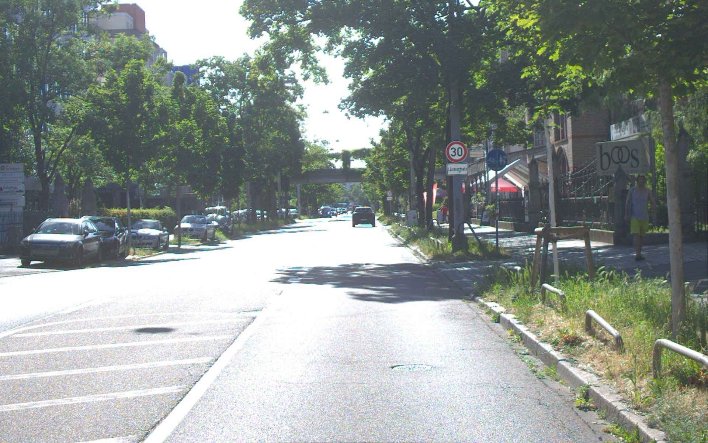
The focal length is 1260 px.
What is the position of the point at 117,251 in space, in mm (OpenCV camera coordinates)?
(-8627, 1251, 46498)

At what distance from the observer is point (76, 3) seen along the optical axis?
64021 mm

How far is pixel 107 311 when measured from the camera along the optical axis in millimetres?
17133

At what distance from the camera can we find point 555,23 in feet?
33.5

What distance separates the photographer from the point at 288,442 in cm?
778

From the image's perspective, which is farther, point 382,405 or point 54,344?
point 54,344

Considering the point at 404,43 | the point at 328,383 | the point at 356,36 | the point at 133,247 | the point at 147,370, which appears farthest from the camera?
the point at 133,247

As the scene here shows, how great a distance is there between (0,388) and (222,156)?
63990mm

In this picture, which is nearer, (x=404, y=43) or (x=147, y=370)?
(x=147, y=370)

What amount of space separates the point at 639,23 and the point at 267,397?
436 cm

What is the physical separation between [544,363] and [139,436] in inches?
191

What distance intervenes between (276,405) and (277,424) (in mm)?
747

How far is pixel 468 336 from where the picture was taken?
13759 millimetres

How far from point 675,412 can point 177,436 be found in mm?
3132

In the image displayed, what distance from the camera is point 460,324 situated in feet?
49.5

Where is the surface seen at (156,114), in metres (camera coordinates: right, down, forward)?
(-7.54, -3.95, 48.90)

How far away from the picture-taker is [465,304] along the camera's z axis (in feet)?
59.4

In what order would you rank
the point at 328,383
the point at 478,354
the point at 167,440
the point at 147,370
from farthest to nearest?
the point at 478,354, the point at 147,370, the point at 328,383, the point at 167,440

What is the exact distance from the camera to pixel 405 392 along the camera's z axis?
32.0 ft

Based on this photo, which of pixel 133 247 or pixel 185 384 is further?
pixel 133 247

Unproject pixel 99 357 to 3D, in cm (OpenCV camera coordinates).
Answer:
(-240, 133, 1204)

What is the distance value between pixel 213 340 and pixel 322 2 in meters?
23.8

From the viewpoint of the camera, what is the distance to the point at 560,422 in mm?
8578
